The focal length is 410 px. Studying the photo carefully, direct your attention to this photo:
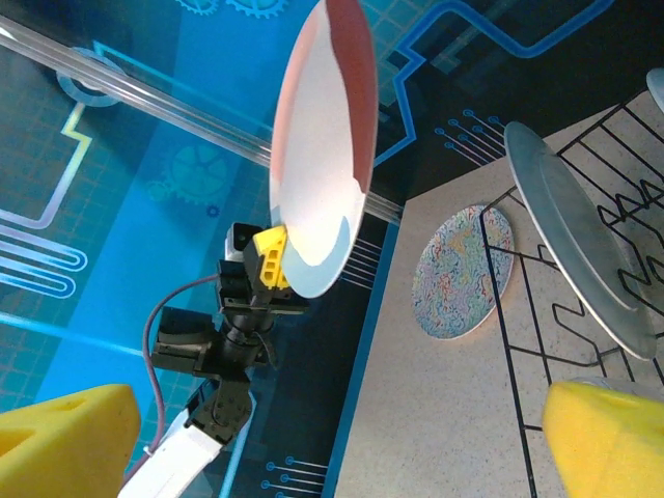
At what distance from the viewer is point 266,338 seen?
1.582 ft

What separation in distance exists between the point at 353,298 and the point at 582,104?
24.64 inches

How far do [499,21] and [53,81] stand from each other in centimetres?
82.7

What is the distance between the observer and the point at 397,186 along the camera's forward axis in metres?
0.975

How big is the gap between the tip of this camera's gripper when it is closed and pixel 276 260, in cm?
33.6

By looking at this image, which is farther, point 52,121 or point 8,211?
point 52,121

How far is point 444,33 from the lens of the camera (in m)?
0.545

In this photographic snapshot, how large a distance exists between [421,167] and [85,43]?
2.339ft

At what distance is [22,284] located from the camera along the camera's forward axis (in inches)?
28.88

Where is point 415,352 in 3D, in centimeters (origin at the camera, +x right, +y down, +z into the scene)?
(15.6, 18.8, 77.1)

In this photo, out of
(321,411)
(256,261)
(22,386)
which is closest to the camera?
(256,261)

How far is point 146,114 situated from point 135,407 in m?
0.918

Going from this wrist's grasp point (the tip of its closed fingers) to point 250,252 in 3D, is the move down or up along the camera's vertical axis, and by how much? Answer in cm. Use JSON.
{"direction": "up", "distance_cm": 3.5}

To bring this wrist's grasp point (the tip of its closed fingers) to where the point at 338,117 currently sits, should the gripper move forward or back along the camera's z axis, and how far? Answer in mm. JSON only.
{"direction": "forward", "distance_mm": 228}

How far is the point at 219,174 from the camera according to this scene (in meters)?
0.921

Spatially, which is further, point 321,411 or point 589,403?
point 321,411

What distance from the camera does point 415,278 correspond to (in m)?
0.840

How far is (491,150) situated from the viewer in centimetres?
74.3

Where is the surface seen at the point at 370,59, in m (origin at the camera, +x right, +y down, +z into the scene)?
(0.024, -0.122, 0.254)

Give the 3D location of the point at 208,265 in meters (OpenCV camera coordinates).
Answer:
(-0.272, 0.026, 0.881)

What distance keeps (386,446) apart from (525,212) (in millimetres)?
482

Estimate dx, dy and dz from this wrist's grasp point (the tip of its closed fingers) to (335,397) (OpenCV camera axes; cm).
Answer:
(0.4, 30.6, 86.2)

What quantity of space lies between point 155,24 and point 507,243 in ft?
2.262

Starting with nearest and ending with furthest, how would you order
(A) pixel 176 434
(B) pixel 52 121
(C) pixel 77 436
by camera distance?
(C) pixel 77 436 → (A) pixel 176 434 → (B) pixel 52 121

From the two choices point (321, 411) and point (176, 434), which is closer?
point (176, 434)

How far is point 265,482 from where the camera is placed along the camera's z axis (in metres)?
0.860

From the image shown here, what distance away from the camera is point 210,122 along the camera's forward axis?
902 millimetres
